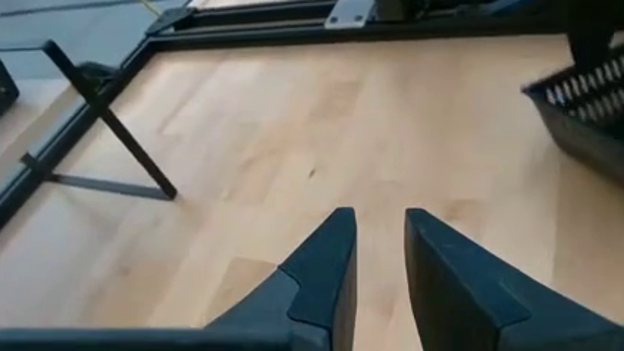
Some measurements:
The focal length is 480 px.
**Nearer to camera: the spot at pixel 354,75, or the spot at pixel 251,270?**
the spot at pixel 251,270

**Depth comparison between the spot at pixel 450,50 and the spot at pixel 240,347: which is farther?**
the spot at pixel 450,50

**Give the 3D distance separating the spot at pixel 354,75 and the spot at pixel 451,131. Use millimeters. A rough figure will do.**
145 millimetres

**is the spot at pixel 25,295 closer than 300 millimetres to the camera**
no

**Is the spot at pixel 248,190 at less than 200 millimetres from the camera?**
no

